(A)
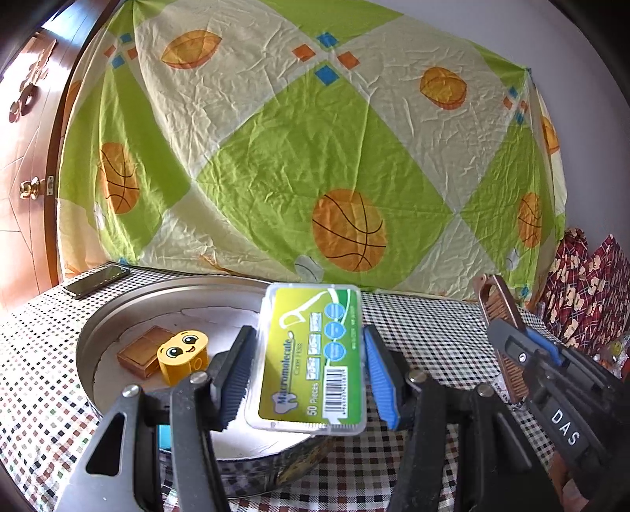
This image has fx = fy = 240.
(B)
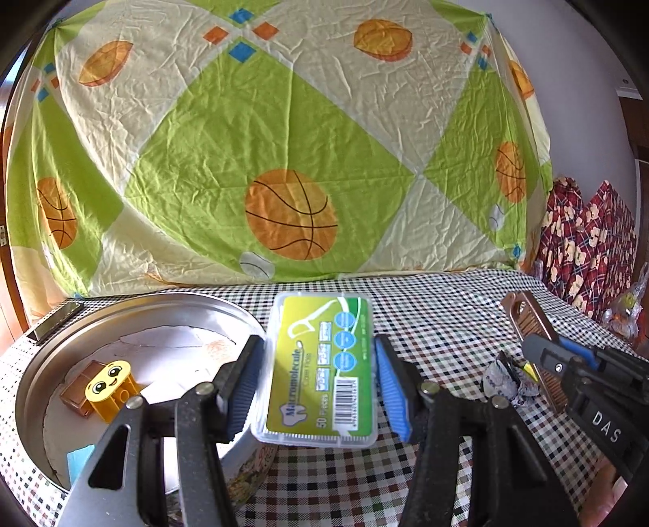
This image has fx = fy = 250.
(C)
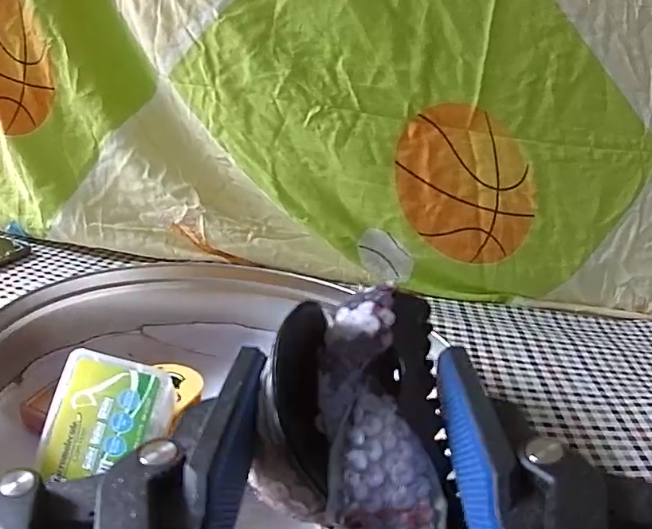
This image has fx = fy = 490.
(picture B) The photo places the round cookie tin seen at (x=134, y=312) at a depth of 25.4 cm.
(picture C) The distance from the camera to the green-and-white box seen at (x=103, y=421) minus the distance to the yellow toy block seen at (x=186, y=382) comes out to -6.9 cm.
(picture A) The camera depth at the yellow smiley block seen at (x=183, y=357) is 19.2 cm.
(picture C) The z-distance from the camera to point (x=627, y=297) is 50.8 cm.
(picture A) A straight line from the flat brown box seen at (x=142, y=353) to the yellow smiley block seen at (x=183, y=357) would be 5.5 cm long.
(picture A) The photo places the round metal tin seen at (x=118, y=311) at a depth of 21.2 cm.
